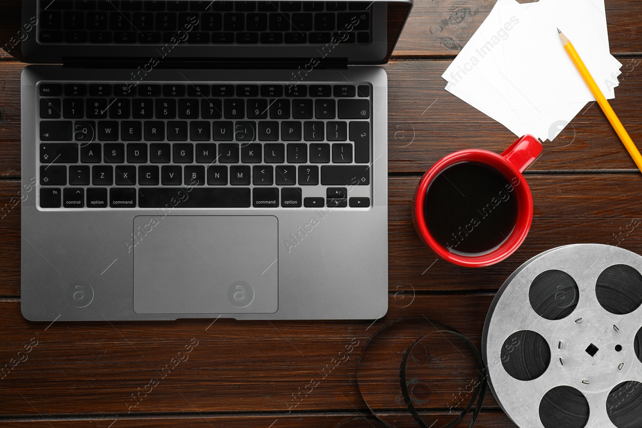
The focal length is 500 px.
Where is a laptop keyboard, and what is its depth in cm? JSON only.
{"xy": [204, 146], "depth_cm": 41.3}
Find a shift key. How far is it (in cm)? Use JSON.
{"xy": [345, 175], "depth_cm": 41.2}
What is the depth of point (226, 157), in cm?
41.2
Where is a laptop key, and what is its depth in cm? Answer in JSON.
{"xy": [196, 197], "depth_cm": 41.2}
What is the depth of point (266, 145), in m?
0.413
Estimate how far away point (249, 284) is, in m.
0.413
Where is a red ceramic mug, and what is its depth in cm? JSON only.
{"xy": [504, 168], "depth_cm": 38.3}
